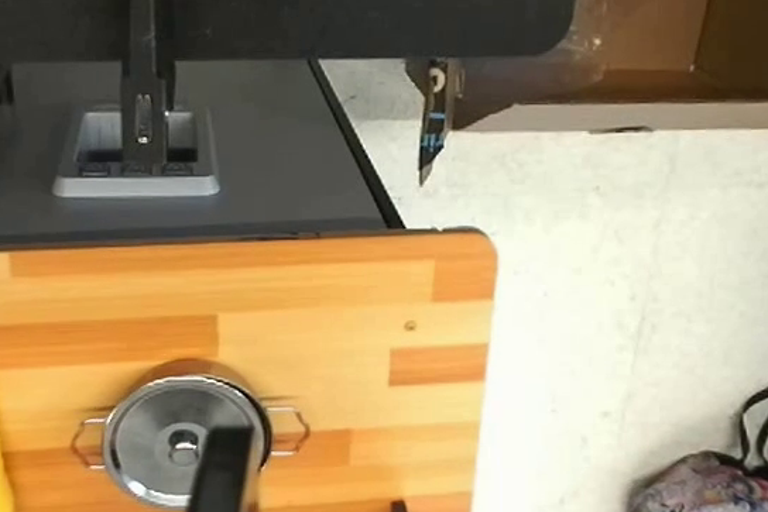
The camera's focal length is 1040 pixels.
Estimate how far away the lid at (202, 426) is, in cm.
64.5
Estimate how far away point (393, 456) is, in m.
0.692
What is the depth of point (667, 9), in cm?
107.0
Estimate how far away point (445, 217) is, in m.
1.203
